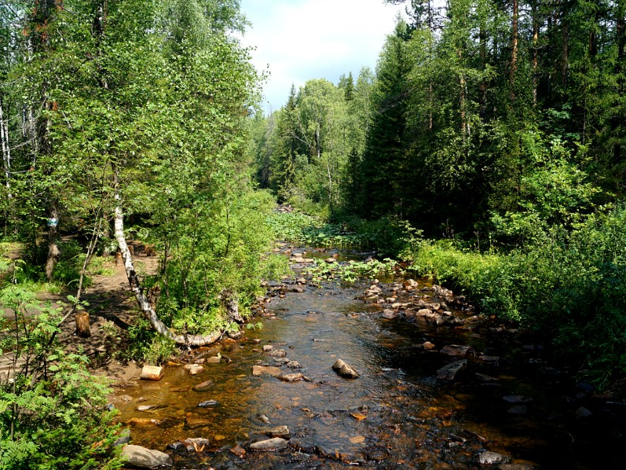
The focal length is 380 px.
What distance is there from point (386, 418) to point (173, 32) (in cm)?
2967

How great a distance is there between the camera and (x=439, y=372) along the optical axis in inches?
377

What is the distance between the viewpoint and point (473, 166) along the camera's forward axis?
66.9ft

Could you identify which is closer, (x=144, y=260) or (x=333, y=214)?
(x=144, y=260)

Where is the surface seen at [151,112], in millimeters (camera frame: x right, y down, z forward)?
(-4065, -3073, 9550)

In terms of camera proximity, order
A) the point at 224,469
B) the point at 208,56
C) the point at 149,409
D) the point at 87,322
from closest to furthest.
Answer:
the point at 224,469, the point at 149,409, the point at 87,322, the point at 208,56

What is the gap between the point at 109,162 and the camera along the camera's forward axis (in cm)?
803

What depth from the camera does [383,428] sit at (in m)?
7.31

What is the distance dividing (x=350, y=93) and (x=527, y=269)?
65784 mm

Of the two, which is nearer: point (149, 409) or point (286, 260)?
point (149, 409)

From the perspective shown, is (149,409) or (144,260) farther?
(144,260)

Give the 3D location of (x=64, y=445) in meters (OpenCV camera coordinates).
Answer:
(-3.24, 2.74, 4.97)

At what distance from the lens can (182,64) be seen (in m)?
14.4

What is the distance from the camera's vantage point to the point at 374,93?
44.9 meters

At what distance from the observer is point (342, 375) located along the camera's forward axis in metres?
9.60

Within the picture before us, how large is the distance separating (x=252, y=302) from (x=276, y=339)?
3055mm

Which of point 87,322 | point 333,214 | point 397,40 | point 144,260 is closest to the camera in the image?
point 87,322

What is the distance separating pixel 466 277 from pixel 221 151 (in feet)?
38.7

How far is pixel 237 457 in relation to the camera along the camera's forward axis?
21.1 ft

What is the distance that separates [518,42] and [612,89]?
8896 millimetres

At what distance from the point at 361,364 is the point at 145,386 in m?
5.42

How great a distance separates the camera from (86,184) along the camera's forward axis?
27.4ft

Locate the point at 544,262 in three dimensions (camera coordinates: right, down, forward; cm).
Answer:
(729, 88, 1176)
